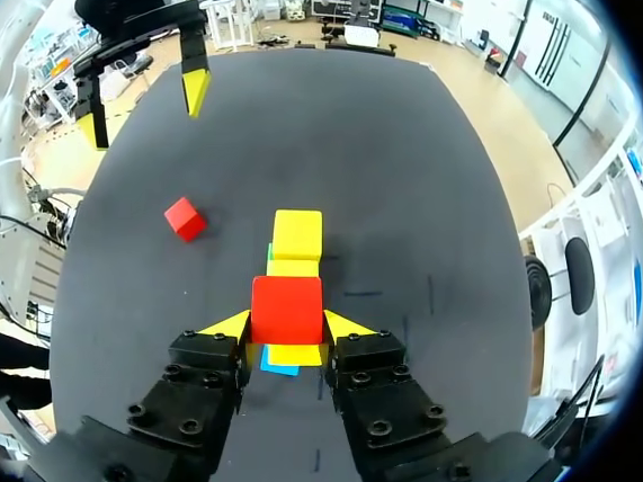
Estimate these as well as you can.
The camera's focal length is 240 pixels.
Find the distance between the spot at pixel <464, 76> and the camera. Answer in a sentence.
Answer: The camera is separated from the spot at pixel <464, 76> by 2001 millimeters.
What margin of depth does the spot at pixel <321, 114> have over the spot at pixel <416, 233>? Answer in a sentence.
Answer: The distance from the camera to the spot at pixel <321, 114> exceeds that to the spot at pixel <416, 233> by 65 millimeters.
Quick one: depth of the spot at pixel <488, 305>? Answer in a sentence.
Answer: In camera coordinates, the spot at pixel <488, 305> has a depth of 227 millimeters.
